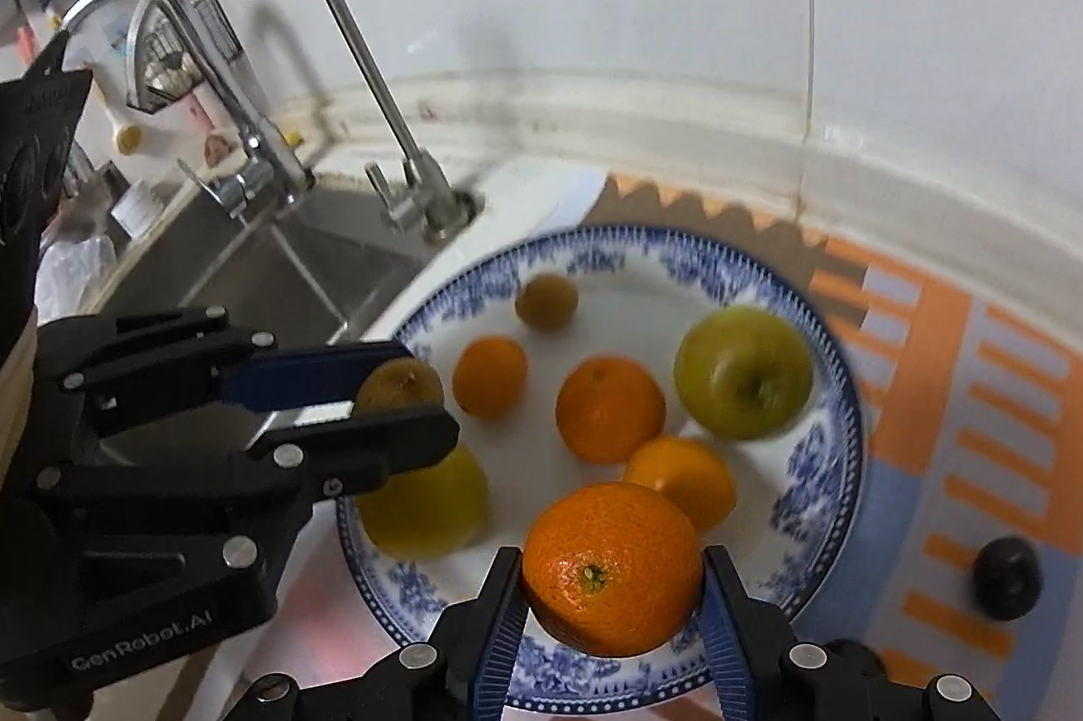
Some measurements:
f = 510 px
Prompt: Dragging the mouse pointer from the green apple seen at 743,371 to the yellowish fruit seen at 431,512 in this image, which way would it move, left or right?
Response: Left

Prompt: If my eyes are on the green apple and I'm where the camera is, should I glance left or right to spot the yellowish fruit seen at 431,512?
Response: Left

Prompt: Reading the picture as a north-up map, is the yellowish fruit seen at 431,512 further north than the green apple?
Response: No

